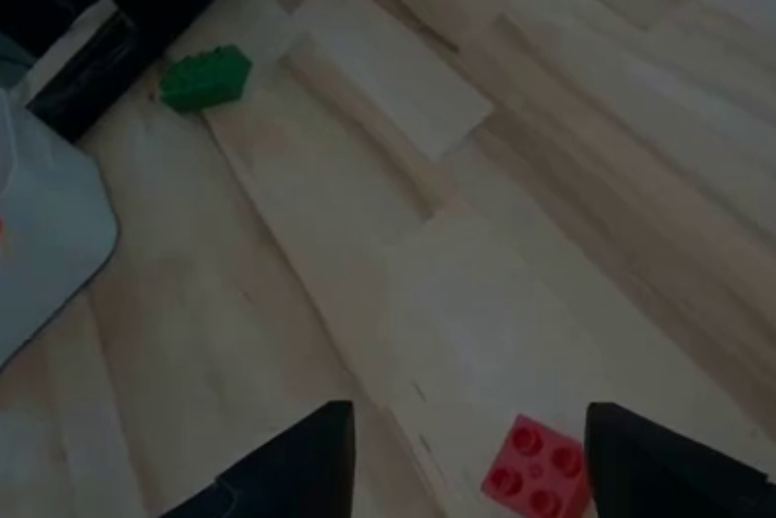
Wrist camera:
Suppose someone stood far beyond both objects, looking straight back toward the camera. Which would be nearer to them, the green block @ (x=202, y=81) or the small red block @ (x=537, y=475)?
the green block
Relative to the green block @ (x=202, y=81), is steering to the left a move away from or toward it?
toward
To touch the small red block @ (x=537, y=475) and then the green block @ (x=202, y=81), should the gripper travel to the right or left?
left
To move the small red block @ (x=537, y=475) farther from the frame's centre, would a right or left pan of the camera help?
left
